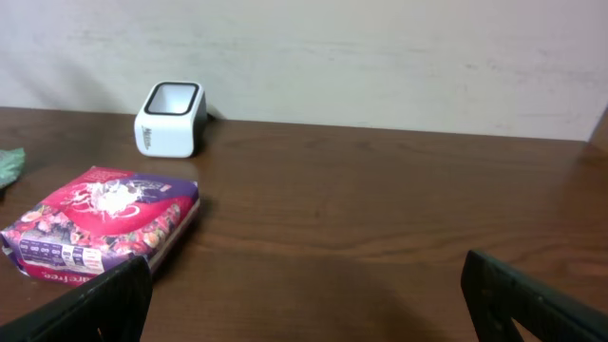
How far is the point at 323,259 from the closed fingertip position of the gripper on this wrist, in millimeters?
231

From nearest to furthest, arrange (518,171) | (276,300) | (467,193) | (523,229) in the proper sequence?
(276,300) < (523,229) < (467,193) < (518,171)

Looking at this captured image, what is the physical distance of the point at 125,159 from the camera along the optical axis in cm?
47.4

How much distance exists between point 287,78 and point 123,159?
307 mm

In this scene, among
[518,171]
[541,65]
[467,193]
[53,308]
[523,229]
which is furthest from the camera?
[541,65]

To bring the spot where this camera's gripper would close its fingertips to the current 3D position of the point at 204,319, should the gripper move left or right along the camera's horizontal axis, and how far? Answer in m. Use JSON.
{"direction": "left", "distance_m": 0.081}

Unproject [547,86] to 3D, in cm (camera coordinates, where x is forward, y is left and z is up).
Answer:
(55.7, -45.0, 15.1)

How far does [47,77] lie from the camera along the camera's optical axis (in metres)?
0.581

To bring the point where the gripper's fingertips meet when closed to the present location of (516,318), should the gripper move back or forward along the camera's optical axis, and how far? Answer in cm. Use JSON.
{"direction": "back", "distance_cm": 2.3}

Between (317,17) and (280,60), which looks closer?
(317,17)

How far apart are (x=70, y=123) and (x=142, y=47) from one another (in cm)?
20.4

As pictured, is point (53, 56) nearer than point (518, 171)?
No

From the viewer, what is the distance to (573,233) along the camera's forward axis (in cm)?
36.6

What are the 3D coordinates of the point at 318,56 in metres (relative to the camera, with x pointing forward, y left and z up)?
(0.545, -0.031, 0.201)

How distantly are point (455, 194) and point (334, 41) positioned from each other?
1.042 feet

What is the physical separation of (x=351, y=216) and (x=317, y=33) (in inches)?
12.84

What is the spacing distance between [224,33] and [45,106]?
1.331 ft

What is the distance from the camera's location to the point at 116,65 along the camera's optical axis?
1.850ft

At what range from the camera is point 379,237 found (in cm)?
34.8

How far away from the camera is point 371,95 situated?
0.578 metres

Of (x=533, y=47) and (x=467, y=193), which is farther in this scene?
(x=533, y=47)

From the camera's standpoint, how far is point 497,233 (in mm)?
361

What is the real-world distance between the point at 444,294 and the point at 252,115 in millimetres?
453

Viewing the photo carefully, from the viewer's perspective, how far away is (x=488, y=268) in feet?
0.268

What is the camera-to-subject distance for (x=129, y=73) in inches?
22.50

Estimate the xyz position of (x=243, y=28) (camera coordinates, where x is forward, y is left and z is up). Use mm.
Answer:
(525, 98, 241)

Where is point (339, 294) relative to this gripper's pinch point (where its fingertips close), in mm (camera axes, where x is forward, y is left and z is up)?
(188, -36, -80)
